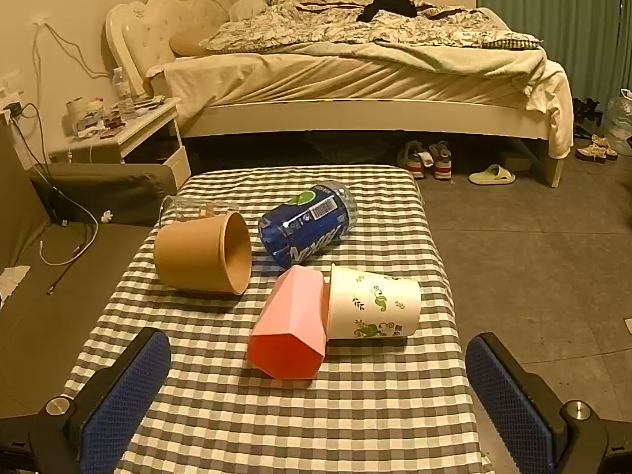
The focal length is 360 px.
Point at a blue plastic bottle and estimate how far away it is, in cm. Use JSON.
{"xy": [318, 215], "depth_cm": 40.1}
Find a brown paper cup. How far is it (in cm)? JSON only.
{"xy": [206, 254], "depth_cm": 33.4}
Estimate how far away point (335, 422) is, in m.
0.26
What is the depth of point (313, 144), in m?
1.81
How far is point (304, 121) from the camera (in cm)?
145.9
